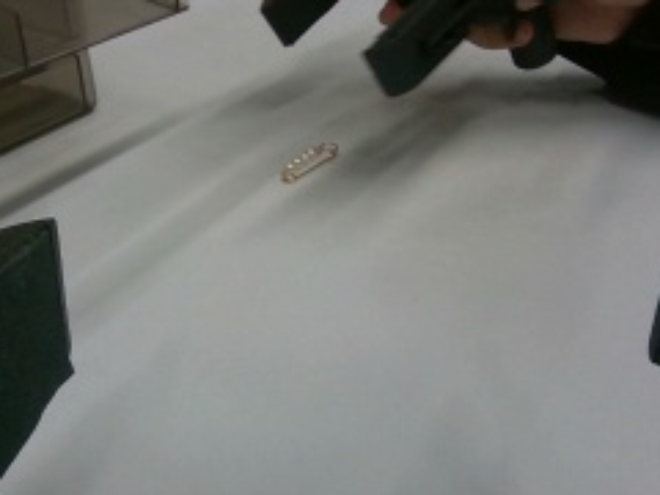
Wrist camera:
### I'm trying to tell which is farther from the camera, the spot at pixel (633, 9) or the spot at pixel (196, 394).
the spot at pixel (633, 9)

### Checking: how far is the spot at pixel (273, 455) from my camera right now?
16.5 centimetres

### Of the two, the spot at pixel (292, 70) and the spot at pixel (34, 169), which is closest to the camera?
the spot at pixel (34, 169)

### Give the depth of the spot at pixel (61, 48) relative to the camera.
19.4 centimetres

